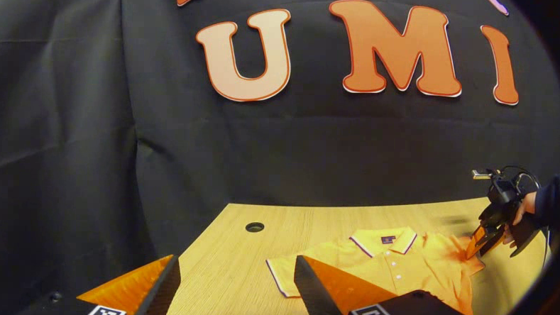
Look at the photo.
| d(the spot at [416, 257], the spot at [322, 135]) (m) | 0.46 |
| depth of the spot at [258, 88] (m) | 0.64 |
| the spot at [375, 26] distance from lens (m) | 0.49 |
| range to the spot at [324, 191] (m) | 0.72 |
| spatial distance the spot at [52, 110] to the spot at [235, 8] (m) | 0.65 |
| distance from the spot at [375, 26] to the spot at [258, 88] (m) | 0.41 |
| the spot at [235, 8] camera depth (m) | 0.56 |
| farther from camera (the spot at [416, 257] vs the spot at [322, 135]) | spot at [322, 135] |
